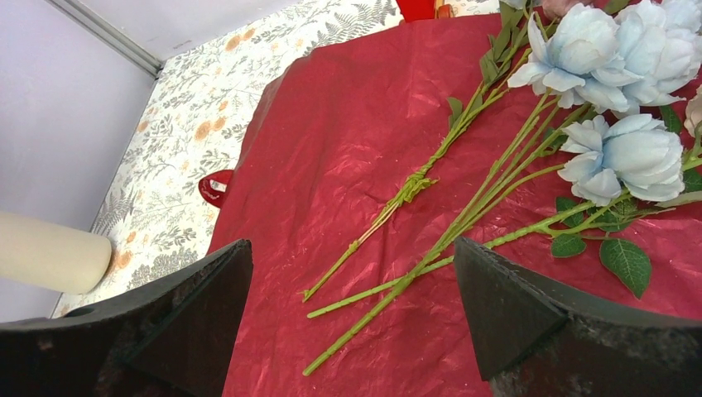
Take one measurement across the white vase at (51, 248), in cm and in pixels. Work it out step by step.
True size ≈ 9.2 cm
Edges: (42, 286), (57, 225)
Apparent size = √((57 - 42)² + (286 - 225)²) = 63 px
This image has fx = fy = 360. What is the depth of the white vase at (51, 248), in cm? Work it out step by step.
Distance from the camera = focal length × true size / apparent size = 360 × 9.2 / 63 = 52.6 cm
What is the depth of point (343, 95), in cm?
42.6
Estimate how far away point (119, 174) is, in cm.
69.7
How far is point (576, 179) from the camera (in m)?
0.237
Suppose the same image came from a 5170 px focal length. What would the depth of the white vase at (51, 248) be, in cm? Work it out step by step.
Distance from the camera = focal length × true size / apparent size = 5170 × 9.2 / 63 = 755.0 cm
